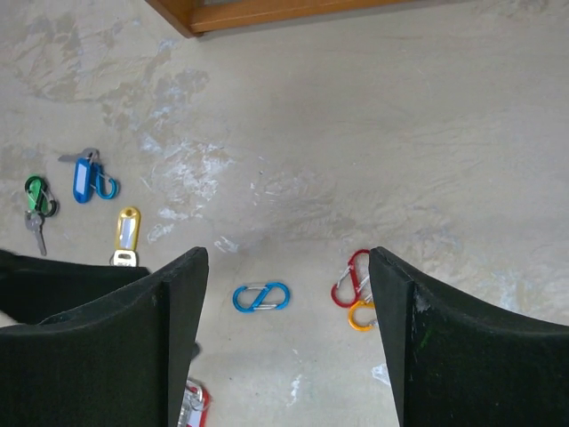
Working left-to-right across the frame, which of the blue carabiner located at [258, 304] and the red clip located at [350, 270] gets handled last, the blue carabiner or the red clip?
the red clip
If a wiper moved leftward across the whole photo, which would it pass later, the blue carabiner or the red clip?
the blue carabiner
